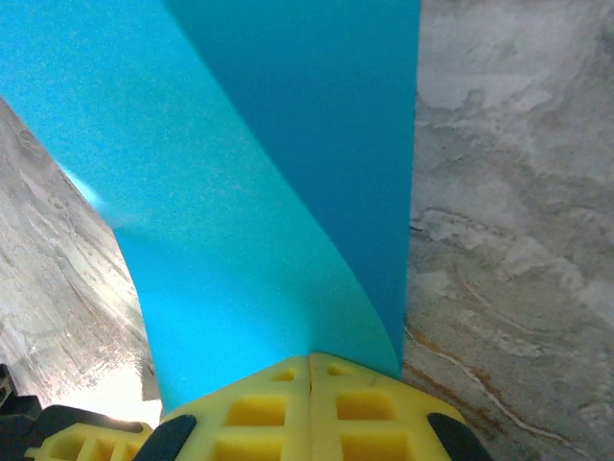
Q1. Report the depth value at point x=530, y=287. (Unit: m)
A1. 0.060

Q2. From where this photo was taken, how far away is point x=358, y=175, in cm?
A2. 7.0

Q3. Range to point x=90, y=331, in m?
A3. 0.179

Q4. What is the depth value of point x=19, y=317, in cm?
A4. 24.8

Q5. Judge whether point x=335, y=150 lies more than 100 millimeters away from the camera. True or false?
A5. False

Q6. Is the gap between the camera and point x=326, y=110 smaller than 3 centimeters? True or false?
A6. False

